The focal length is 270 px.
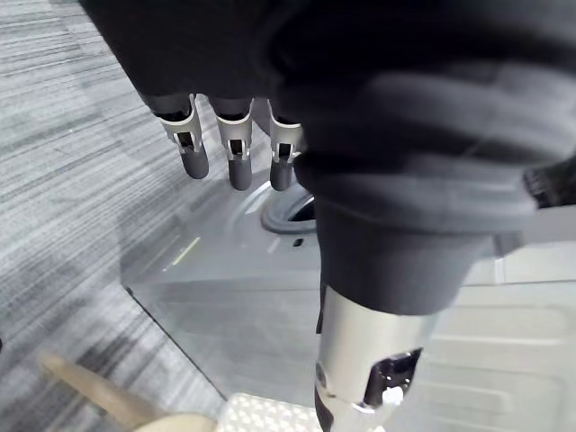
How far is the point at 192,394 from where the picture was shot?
0.711 meters

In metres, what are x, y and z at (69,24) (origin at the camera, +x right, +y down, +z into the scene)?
(-0.515, -0.456, 0.617)

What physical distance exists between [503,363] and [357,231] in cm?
42.4

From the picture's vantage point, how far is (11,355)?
1.501ft

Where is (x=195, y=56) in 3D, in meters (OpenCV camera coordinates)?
(-0.023, -0.039, 0.064)

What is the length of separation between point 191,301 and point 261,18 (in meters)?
0.564

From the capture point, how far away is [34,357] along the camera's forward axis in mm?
483

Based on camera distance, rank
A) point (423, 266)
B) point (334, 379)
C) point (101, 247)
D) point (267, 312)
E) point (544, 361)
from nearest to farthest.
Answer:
point (423, 266)
point (334, 379)
point (544, 361)
point (267, 312)
point (101, 247)

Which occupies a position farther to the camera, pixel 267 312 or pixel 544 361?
pixel 267 312

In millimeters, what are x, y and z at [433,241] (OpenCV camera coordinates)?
(29, 4, 57)

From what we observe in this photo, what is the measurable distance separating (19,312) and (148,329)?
242 millimetres

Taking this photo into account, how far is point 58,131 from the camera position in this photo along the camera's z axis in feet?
1.879

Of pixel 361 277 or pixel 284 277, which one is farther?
pixel 284 277

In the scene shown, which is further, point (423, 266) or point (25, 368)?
point (25, 368)

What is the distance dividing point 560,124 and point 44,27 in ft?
2.910

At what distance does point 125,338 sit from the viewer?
0.608m

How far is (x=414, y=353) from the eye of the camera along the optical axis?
0.235ft

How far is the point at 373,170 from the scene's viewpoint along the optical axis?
0.056 m

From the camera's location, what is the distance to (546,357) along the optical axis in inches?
12.65

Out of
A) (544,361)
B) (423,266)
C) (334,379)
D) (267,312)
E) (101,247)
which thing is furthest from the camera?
(101,247)

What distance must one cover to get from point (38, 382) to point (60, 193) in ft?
1.160

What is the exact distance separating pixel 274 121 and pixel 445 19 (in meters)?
0.105

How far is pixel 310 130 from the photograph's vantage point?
62mm
